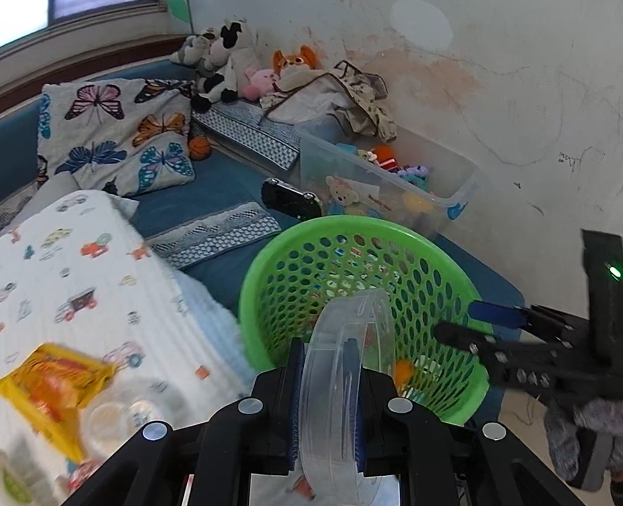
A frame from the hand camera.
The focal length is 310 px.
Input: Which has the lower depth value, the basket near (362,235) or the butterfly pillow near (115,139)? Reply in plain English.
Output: Between the butterfly pillow near (115,139) and the basket near (362,235), the nearer to the camera turns out to be the basket.
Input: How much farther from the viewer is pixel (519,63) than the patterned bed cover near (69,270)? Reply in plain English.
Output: The depth of pixel (519,63) minus the depth of the patterned bed cover near (69,270) comes out to 25.4 cm.
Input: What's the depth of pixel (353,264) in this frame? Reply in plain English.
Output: From where the picture was taken, pixel (353,264) is about 41.8 cm away.
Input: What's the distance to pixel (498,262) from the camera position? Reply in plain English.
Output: The scene depth at pixel (498,262) is 82.4 cm.
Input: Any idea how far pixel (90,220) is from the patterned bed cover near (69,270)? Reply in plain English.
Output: Taking depth into account, pixel (90,220) and the patterned bed cover near (69,270) are 8.7 cm apart.
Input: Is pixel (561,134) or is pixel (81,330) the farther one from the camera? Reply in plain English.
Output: Between pixel (561,134) and pixel (81,330), the more distant from the lens is pixel (561,134).
